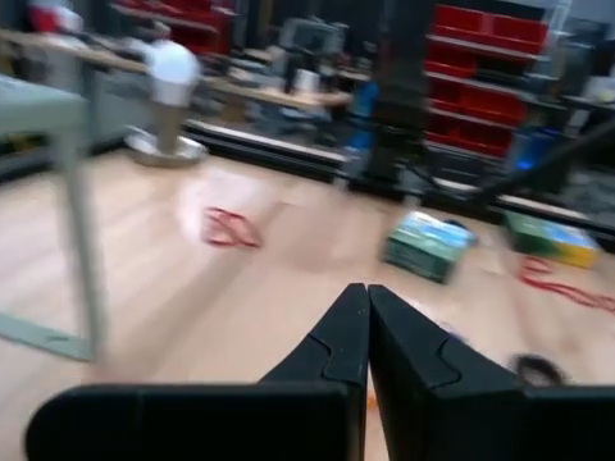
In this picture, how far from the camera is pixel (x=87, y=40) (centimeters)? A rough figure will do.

About 223 centimeters from the camera.

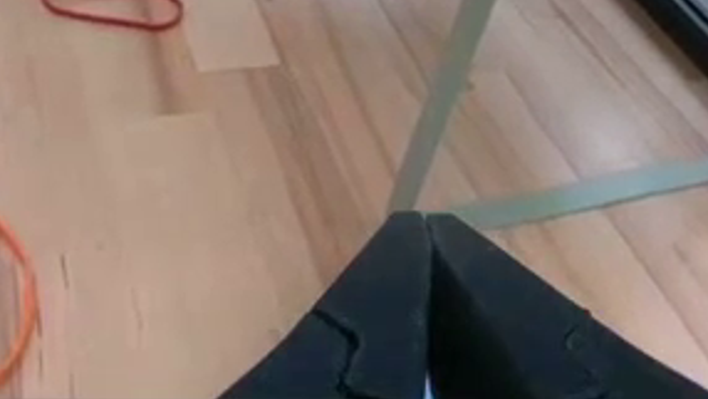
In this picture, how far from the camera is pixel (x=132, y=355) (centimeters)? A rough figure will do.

About 28 centimeters from the camera.

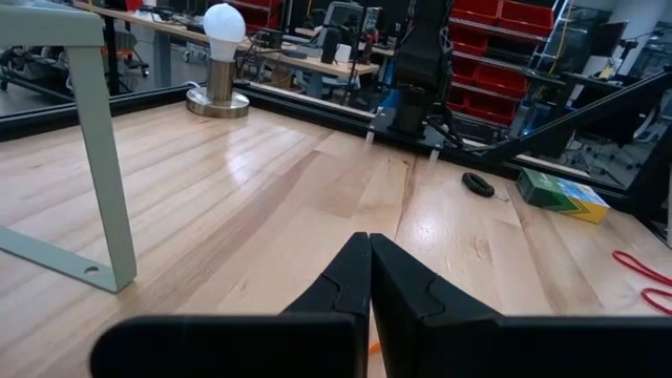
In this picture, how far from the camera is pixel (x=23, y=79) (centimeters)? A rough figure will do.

About 249 centimeters from the camera.

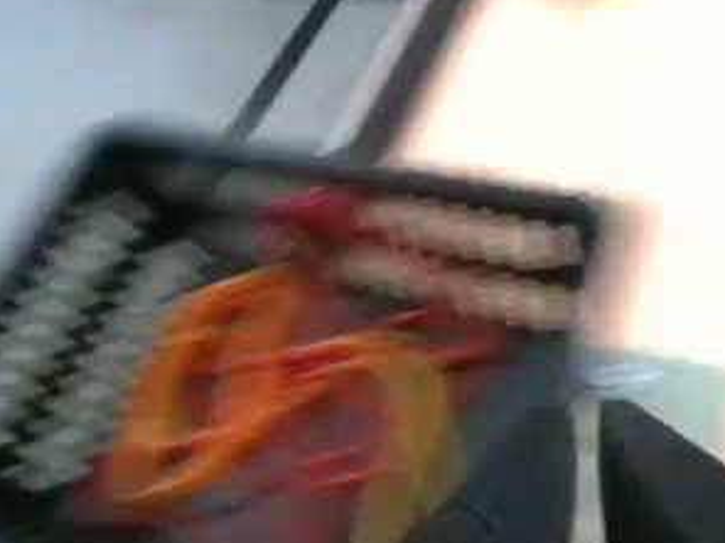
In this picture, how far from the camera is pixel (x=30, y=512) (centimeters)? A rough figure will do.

About 23 centimeters from the camera.

